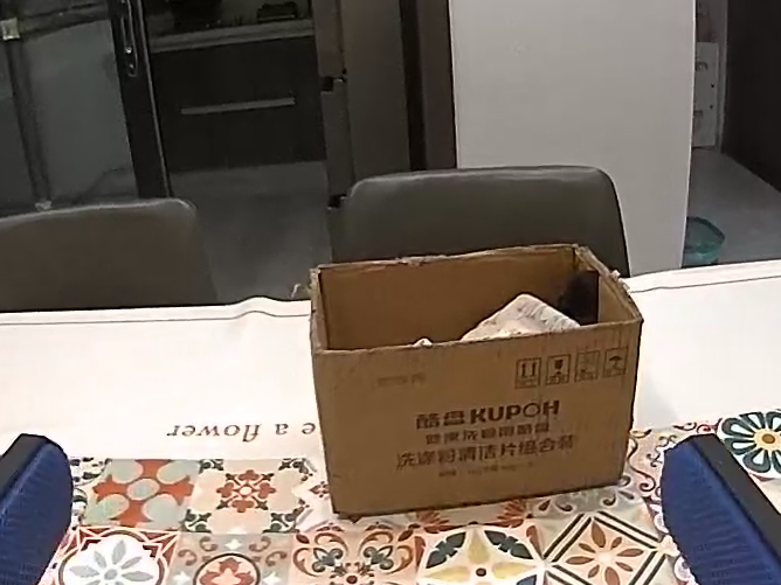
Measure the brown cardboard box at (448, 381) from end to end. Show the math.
Actual size ≈ 22.5 cm
Opposite edges: (316, 393), (636, 364)
Size in pixels = √((636 - 316)² + (393 - 364)²) = 321 px
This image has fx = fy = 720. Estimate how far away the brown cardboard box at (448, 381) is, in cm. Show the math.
Depth = focal length × actual size / size in pixels = 720 × 22.5 / 321 = 50.5 cm
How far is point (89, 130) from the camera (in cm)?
175.6
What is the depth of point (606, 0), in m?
1.50
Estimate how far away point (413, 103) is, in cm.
169.7
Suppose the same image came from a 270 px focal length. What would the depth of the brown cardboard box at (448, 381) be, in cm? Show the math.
Depth = focal length × actual size / size in pixels = 270 × 22.5 / 321 = 18.9 cm
